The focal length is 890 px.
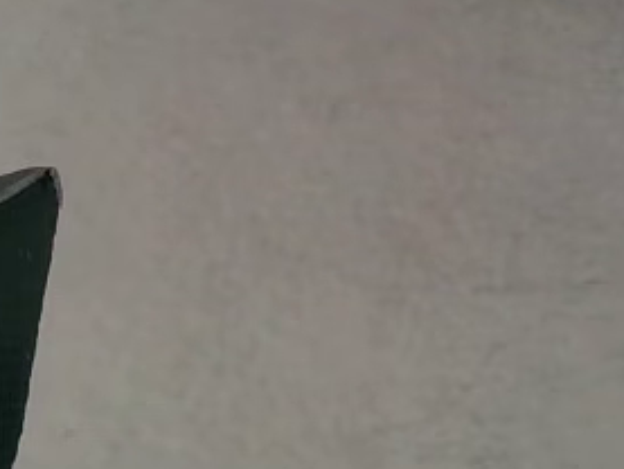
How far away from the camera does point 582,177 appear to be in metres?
0.225

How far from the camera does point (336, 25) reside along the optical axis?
0.857 feet

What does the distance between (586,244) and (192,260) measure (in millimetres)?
93

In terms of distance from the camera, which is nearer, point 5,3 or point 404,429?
point 404,429

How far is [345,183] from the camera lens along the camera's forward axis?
0.226 m

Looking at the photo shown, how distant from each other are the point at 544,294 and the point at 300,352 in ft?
0.186

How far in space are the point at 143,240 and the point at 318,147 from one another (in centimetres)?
5.2

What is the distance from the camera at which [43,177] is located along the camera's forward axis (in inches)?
3.80

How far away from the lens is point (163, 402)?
0.626 feet

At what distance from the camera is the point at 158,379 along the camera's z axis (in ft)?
0.637

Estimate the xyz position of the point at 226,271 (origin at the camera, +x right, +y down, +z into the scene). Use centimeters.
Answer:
(-2.0, 0.8, 21.0)

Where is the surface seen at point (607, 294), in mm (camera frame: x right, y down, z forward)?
(67, 13, 204)

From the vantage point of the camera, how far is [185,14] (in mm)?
267

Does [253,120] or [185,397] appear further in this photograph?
[253,120]

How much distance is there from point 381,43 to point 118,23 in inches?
3.16

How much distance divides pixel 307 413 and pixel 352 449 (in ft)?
0.039

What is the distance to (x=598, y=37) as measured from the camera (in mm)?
256

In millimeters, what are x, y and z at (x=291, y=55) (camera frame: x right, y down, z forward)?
(-6, -52, 254)

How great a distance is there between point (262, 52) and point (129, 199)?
6.3 cm

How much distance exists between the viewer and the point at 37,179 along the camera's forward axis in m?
0.094

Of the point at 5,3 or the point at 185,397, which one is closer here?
the point at 185,397
